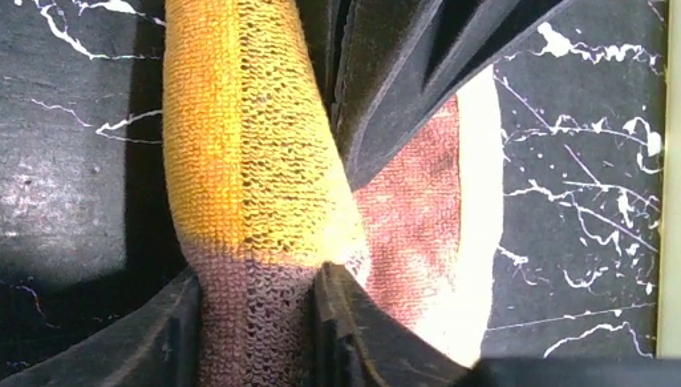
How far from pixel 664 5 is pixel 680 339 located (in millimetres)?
185

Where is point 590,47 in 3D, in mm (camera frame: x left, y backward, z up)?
(-120, -289, 70)

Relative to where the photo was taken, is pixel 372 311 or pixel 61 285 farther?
pixel 61 285

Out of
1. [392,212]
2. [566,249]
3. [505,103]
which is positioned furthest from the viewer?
[566,249]

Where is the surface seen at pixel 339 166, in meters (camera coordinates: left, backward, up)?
(0.001, -0.140, 0.006)

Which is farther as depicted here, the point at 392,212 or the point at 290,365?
the point at 392,212

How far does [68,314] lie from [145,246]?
2.5 centimetres

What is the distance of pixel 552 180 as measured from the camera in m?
0.268

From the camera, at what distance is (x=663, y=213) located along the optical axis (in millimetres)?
335

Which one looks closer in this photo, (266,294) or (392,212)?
(266,294)

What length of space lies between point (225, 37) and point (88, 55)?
36mm

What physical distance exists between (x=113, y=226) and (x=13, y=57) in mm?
45

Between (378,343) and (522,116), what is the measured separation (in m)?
0.187

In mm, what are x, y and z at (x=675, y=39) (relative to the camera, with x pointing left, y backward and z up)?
(-183, -334, 85)

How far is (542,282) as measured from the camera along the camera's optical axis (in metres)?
0.263

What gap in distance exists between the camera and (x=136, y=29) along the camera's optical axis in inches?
5.70

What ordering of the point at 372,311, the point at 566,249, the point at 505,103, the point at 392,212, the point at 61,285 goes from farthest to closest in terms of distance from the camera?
the point at 566,249, the point at 505,103, the point at 392,212, the point at 61,285, the point at 372,311

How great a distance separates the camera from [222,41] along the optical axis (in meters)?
0.129

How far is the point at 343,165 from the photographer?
0.145 metres

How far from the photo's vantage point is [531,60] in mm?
258

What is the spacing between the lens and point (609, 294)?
302 millimetres

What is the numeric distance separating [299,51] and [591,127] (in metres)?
0.201

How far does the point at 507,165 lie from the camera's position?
0.247 metres
